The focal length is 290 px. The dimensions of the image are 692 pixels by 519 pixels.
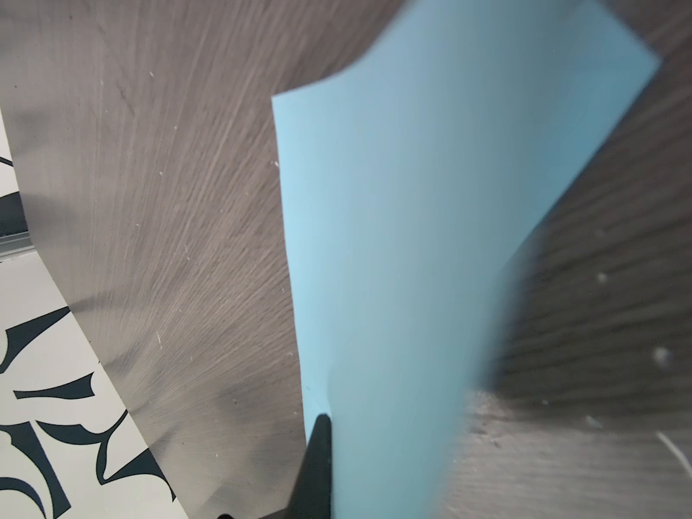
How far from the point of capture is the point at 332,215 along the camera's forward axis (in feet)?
0.305

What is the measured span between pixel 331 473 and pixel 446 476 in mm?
57

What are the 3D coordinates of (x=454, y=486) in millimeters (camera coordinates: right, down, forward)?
(38, 74, 102)

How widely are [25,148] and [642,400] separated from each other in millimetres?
534

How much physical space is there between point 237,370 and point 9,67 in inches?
13.40

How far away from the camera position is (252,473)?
0.225 meters

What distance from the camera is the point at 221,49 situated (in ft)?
0.324

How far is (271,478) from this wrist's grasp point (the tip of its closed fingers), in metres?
0.154

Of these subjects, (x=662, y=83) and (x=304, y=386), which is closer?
(x=662, y=83)

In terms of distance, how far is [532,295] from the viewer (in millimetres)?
68

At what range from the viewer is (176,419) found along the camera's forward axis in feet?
1.059

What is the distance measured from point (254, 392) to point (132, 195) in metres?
0.143

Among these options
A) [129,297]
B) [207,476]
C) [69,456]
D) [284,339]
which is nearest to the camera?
[284,339]

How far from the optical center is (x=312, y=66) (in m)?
0.081

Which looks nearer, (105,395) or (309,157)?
(309,157)

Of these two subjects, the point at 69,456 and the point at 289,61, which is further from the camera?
the point at 69,456

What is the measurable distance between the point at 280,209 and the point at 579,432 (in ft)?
0.345

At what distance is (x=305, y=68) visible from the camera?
0.270ft

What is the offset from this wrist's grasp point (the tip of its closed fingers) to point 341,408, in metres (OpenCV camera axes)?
(0.002, 0.009, 0.031)

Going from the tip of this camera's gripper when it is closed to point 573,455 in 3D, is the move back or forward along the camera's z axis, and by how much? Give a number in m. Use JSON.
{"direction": "back", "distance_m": 0.019}

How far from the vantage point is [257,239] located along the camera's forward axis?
4.80 inches

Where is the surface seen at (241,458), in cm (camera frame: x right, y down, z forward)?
(-8.3, 14.8, 22.6)

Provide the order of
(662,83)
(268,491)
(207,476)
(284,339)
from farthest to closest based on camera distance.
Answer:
1. (207,476)
2. (268,491)
3. (284,339)
4. (662,83)

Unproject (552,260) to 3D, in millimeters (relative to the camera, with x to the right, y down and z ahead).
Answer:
(44, 0, 63)

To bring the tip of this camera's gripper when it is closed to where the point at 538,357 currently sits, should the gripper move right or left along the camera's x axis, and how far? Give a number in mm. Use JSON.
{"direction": "right", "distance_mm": 51}

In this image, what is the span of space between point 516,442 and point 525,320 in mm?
37

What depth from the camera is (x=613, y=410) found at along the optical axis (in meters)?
0.066
